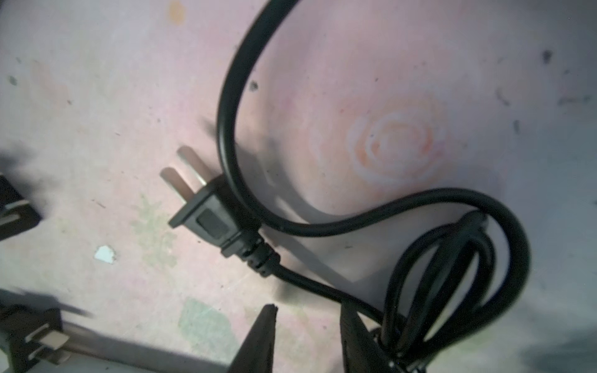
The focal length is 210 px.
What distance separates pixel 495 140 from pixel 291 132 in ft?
0.242

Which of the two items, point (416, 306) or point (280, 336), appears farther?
point (280, 336)

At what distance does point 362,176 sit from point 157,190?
8.8 centimetres

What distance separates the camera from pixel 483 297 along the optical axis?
0.080 meters

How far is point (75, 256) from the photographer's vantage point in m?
0.107

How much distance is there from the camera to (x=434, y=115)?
74 millimetres

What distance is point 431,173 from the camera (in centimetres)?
8.0

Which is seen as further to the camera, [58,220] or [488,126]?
[58,220]

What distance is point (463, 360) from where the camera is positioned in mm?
106

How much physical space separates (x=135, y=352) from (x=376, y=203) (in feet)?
0.519

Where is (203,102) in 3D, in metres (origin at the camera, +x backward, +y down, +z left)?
(-0.080, -0.032, 0.037)

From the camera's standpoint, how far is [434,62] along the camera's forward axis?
0.070 meters

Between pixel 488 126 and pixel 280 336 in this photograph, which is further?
pixel 280 336

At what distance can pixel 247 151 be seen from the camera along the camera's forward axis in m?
0.084

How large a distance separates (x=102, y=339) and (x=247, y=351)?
0.120 meters

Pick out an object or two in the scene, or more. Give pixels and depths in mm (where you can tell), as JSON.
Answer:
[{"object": "loose plug", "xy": [210, 219], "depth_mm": 73}, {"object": "coiled cord", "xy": [451, 274]}]

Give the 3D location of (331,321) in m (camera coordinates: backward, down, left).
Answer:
(-0.105, 0.061, -0.016)

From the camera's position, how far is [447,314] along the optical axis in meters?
0.095
